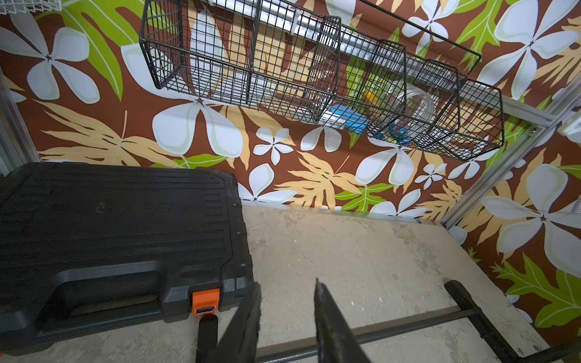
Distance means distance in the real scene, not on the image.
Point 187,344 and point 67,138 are 44 centimetres apart.
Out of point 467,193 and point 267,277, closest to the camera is point 267,277.
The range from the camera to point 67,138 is 41 centimetres.
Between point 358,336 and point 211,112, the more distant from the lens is point 211,112.
